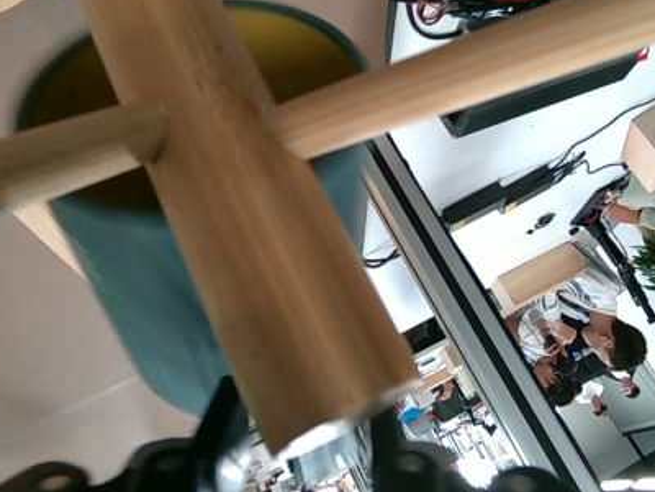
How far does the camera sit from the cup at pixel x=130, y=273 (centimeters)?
~13.7 cm
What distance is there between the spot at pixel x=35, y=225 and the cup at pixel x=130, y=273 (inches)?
~16.4 in
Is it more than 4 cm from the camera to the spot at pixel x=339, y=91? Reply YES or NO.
YES
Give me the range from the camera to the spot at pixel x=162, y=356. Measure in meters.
~0.163 m
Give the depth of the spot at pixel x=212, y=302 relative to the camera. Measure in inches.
~3.7 in
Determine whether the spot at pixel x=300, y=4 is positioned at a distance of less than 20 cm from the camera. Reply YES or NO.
NO
